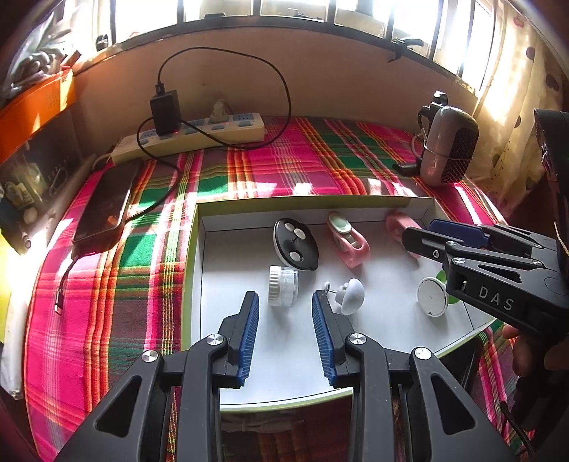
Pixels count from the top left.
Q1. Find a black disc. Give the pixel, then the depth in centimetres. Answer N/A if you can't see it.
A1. (x=294, y=243), 17 cm

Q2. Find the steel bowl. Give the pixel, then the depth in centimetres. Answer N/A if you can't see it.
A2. N/A

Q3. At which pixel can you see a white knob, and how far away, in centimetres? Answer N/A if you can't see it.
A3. (x=350, y=296), 14 cm

